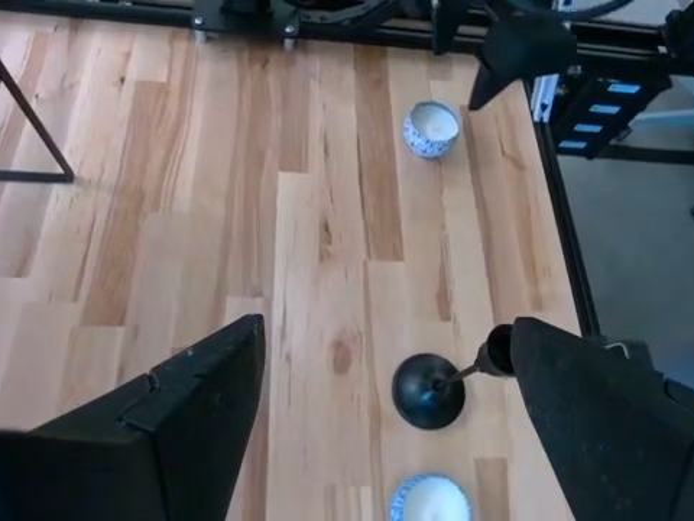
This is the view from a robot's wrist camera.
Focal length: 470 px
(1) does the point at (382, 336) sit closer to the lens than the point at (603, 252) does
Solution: Yes.
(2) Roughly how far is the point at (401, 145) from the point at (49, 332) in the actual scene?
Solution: 41.1 centimetres.
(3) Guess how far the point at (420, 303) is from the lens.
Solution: 47.6 centimetres.
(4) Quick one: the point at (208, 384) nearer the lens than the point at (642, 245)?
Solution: Yes.
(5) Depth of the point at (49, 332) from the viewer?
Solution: 41.3 centimetres.
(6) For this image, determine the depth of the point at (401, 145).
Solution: 55.8 centimetres.
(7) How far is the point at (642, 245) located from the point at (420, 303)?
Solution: 156.8 centimetres.
